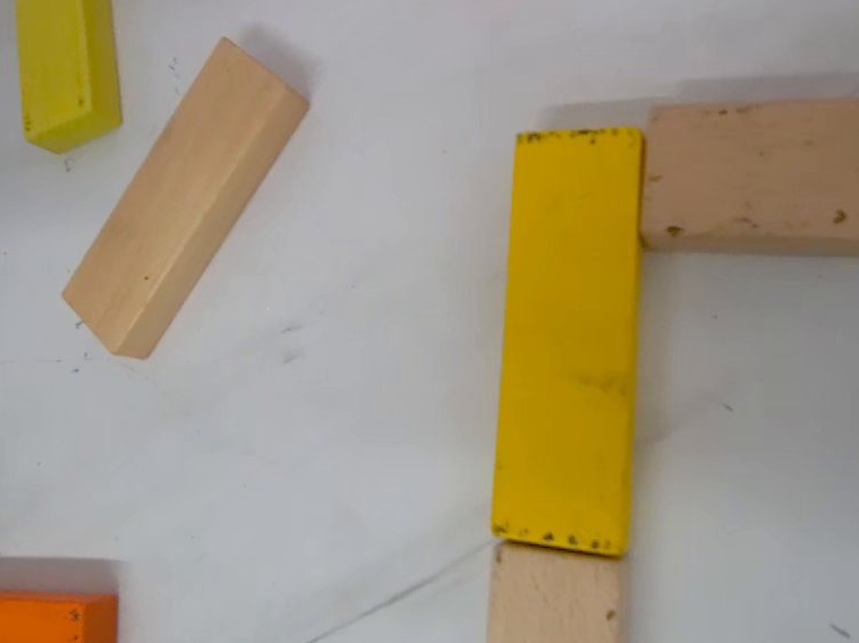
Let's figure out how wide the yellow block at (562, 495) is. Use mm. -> About 29 millimeters across.
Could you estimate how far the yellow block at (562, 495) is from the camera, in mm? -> Close to 166 millimeters.
